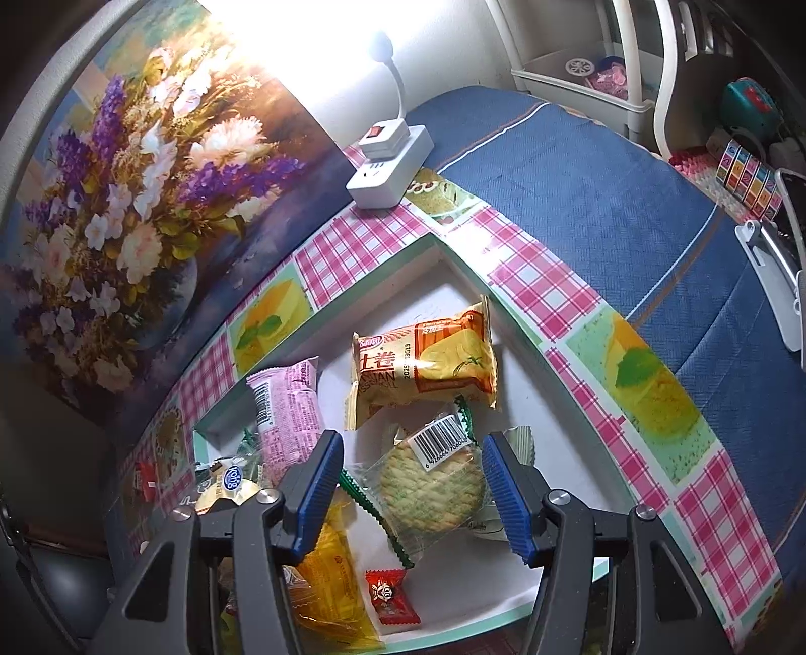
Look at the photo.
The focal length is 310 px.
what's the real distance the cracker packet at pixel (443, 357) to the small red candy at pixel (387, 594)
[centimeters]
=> about 14.5 centimeters
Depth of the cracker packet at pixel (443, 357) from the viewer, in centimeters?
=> about 15.8 centimeters
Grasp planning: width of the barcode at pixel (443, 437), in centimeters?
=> about 1.8 centimeters
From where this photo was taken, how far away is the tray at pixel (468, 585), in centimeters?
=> about 14.2 centimeters
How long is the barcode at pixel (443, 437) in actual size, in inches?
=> about 1.0 inches
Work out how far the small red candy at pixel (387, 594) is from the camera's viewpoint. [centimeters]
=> about 14.4 centimeters
